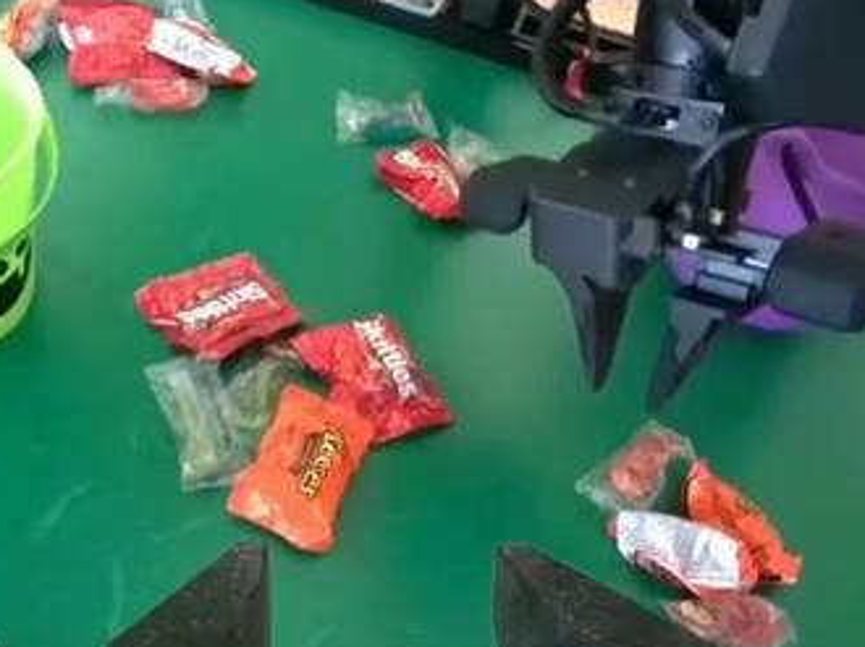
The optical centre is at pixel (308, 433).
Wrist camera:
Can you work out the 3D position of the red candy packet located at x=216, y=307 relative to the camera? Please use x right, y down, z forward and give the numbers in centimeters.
-5.3, -7.1, 48.4
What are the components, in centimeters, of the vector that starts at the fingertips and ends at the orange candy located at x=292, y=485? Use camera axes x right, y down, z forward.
-1.8, 0.6, 30.5
